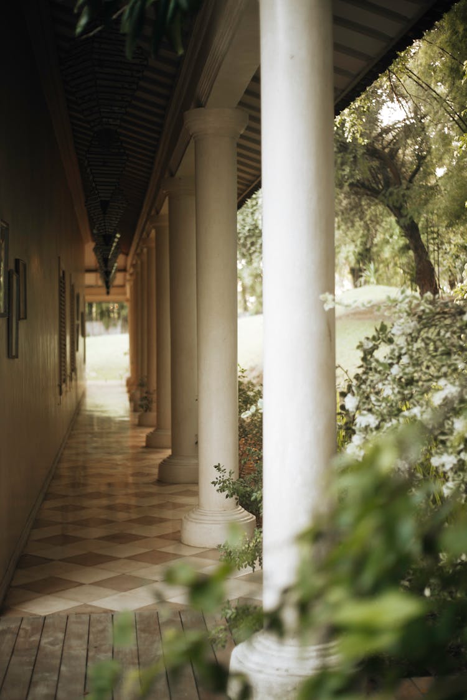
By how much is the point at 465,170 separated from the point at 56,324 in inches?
261

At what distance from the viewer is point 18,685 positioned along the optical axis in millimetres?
3262

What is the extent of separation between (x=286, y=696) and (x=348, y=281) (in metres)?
19.1

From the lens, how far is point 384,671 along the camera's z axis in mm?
1031

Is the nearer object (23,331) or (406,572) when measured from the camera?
(406,572)

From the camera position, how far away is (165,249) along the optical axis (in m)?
10.7

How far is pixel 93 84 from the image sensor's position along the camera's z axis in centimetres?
522

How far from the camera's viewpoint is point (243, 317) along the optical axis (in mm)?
28312

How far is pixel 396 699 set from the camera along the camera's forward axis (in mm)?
2967

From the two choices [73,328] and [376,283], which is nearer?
[73,328]

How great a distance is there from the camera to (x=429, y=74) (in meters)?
11.8

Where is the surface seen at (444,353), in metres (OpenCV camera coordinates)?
(0.76, 0.01, 2.78)

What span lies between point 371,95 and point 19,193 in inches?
314

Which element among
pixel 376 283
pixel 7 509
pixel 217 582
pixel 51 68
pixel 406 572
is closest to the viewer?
pixel 217 582

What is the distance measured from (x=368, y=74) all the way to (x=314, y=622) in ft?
17.5

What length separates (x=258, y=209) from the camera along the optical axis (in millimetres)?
19109

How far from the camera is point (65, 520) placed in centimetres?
670

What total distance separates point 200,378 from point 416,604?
16.1 feet

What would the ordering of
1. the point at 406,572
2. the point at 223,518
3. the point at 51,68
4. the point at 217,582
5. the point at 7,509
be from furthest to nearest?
the point at 51,68 → the point at 223,518 → the point at 7,509 → the point at 406,572 → the point at 217,582

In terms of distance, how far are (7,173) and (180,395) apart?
11.8ft

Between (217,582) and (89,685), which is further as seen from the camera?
(89,685)

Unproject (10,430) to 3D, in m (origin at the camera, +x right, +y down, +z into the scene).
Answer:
(-1.44, 0.52, 4.98)

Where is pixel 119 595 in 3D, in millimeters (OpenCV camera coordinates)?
(-663, 1435, 4496)
